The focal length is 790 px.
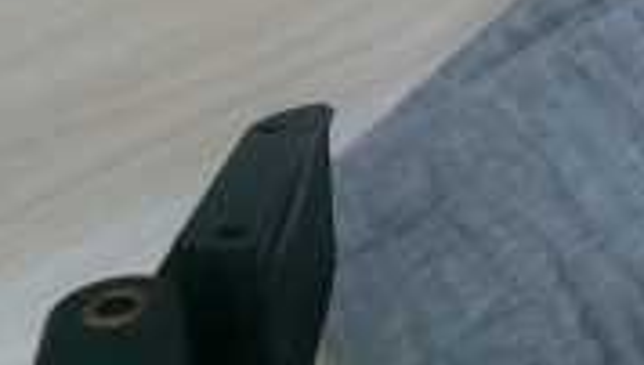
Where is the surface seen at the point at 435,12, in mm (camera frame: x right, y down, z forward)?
(32, -47, 211)

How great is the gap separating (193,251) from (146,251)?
0.404 ft

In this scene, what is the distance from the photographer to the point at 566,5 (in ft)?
0.614

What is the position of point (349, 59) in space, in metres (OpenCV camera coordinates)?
(0.008, -0.033, 0.206)

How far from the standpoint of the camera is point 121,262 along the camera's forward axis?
19.0 cm

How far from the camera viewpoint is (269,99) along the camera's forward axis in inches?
7.96

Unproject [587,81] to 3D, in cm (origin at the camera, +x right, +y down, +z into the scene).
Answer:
(6.1, -2.3, 17.3)

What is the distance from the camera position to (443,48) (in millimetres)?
208

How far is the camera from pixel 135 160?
19.7 centimetres

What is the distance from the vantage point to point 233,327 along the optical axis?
0.236 feet

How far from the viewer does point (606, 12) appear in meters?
0.177

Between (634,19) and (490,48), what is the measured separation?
0.035 metres

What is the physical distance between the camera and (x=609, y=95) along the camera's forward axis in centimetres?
17.3

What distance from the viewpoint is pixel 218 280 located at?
0.234 feet
